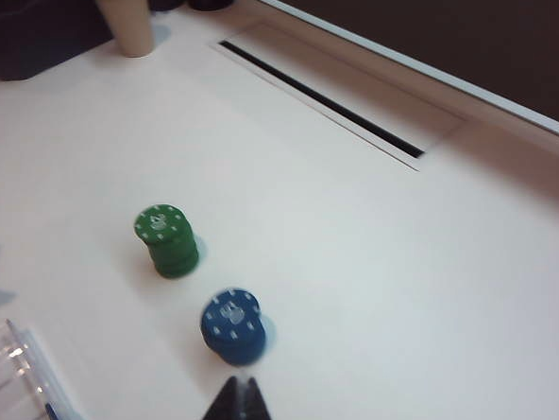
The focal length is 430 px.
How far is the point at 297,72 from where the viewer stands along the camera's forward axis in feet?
1.917

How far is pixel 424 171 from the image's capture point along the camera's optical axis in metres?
0.445

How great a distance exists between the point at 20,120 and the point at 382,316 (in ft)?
1.617

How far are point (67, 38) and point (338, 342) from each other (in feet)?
1.865

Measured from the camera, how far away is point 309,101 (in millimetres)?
539

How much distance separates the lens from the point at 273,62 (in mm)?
605

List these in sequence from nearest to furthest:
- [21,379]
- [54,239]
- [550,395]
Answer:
[550,395], [21,379], [54,239]

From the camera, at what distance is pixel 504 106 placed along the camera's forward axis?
51.0 cm

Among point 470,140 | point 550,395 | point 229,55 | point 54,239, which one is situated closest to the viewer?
point 550,395

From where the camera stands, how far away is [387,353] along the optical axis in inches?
12.60

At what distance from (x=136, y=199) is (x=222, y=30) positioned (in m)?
0.363

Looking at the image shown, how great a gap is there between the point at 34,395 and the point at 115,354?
0.197ft

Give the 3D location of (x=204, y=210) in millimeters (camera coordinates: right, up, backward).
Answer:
(-74, 0, -425)

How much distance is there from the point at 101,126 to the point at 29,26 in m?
0.187

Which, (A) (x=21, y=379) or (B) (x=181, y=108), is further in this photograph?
(B) (x=181, y=108)

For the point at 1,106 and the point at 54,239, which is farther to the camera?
the point at 1,106

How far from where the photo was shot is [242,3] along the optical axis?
739 millimetres

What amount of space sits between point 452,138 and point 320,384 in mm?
311

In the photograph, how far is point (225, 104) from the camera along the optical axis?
544mm

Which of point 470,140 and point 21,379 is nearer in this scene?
point 21,379

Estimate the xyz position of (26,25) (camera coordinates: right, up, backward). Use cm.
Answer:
(-33.2, 24.3, -56.9)

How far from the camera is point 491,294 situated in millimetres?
347

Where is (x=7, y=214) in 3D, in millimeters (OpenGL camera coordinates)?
(-273, -4, -434)
